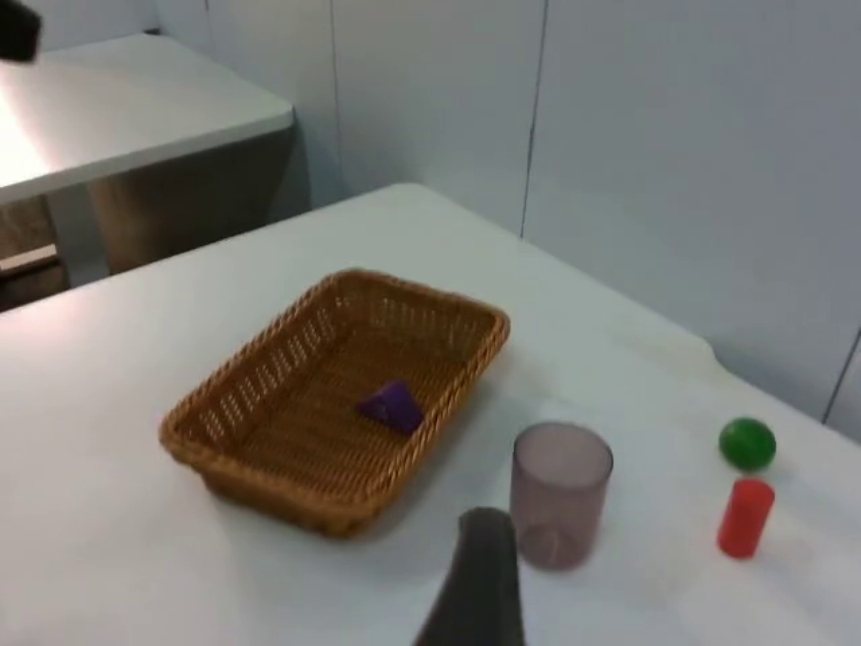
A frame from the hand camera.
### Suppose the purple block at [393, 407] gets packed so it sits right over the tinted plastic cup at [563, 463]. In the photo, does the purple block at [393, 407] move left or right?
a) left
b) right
b) right

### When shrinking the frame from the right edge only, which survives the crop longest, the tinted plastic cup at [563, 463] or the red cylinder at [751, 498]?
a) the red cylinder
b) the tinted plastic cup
b) the tinted plastic cup

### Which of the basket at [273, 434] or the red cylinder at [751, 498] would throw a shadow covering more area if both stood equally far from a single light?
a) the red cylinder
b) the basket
b) the basket

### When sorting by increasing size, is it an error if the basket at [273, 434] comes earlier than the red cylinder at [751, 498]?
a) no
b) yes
b) yes

